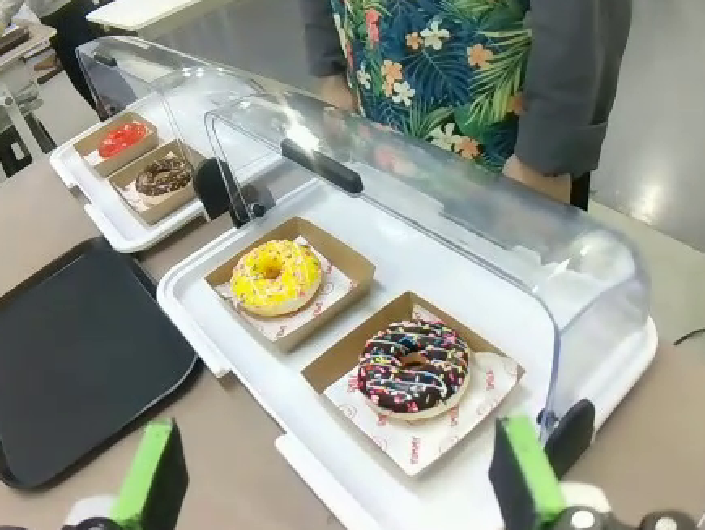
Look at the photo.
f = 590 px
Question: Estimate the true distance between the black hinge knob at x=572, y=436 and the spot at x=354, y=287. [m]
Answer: 0.259 metres

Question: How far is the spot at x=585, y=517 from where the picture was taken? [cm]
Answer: 9.5 centimetres

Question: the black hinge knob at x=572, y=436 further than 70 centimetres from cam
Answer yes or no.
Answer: no

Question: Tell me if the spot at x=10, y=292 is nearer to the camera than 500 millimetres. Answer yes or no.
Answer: no

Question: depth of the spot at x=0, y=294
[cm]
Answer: 73.6 centimetres

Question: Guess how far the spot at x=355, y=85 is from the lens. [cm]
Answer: 79.3 centimetres

